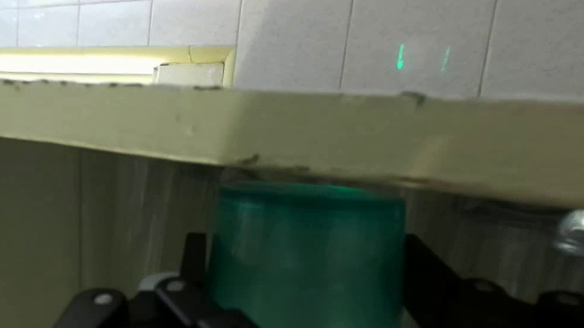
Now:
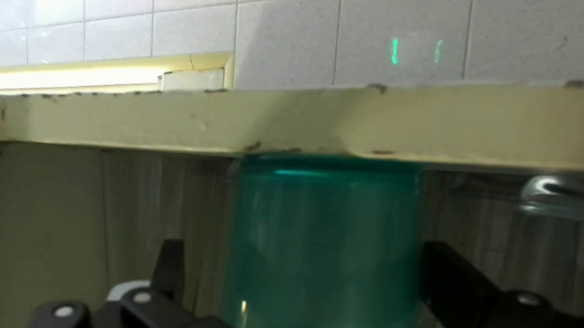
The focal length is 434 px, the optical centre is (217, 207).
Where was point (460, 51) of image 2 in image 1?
[479, 59]
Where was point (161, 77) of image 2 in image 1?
[157, 68]
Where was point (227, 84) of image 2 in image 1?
[226, 80]
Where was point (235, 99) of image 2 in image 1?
[230, 100]
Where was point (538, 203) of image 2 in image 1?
[577, 241]
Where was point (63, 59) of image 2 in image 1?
[55, 44]
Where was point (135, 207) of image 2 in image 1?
[115, 212]
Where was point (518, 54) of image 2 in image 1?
[541, 66]
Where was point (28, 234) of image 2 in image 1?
out of view
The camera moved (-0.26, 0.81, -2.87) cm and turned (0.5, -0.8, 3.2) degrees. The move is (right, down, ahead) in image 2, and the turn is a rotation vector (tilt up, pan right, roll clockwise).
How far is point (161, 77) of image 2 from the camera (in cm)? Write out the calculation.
Match in image 1: (157, 68)
Lens distortion: small
With the camera's turn undone = (157, 68) rotated by (-0.5, 0.8, -3.2) degrees = (156, 76)
Shift in x = 156 − 161 = -5 px, too small to triangulate
Depth by eye ≈ 52.7 cm
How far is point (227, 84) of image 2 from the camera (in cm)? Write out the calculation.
Match in image 1: (226, 80)
Lens distortion: small
With the camera's turn undone = (226, 80) rotated by (-0.5, 0.8, -3.2) degrees = (225, 84)
Shift in x = 225 − 227 = -2 px, too small to triangulate
Depth by eye ≈ 47.7 cm
